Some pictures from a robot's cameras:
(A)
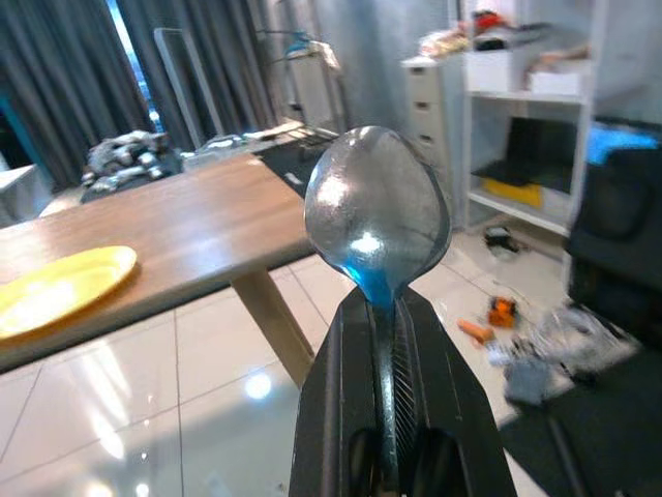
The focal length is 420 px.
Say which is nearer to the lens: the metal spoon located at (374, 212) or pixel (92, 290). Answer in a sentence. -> Of the metal spoon located at (374, 212) and pixel (92, 290), the lower depth value goes to the metal spoon located at (374, 212).
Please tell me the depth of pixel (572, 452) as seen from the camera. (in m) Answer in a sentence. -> Measured from the camera, pixel (572, 452) is 0.828 m away.
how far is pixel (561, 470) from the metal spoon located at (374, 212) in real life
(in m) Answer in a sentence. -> From the metal spoon located at (374, 212) to pixel (561, 470) it is 0.941 m.
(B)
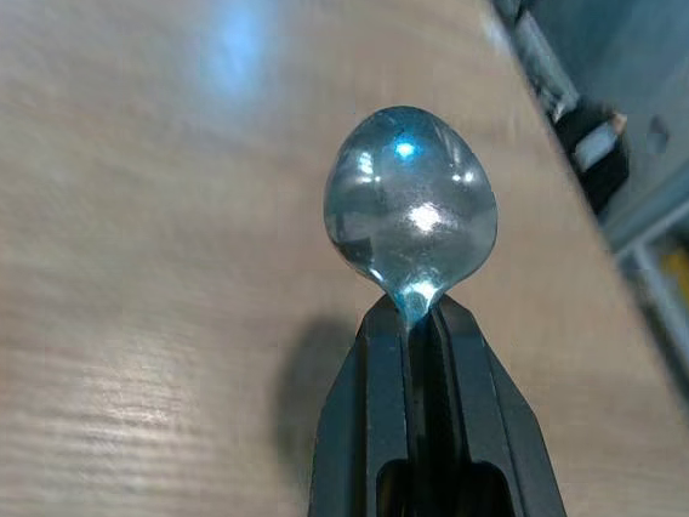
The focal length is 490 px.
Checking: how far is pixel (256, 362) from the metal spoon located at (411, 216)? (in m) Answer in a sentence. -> Between pixel (256, 362) and the metal spoon located at (411, 216), the distance is 0.046 m.
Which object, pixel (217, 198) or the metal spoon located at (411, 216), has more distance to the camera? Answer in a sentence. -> From the camera's viewpoint, the farther of pixel (217, 198) and the metal spoon located at (411, 216) is pixel (217, 198).
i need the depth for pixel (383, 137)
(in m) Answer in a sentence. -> Pixel (383, 137) is at a depth of 0.114 m.
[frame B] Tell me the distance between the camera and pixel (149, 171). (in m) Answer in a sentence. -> Looking through the camera, pixel (149, 171) is about 0.144 m away.
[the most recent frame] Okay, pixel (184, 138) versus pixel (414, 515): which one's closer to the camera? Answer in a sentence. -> Measured from the camera, the closer of pixel (184, 138) and pixel (414, 515) is pixel (414, 515).
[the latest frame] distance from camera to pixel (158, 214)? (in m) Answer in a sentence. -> Pixel (158, 214) appears at a camera distance of 0.136 m.
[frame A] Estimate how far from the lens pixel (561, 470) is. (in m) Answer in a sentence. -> The distance from the camera to pixel (561, 470) comes out to 0.816 m.
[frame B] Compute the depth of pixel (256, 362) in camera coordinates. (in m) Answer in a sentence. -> Pixel (256, 362) has a depth from the camera of 0.107 m.
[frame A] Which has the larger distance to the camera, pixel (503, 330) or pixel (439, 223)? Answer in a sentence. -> Between pixel (503, 330) and pixel (439, 223), the more distant from the lens is pixel (503, 330).
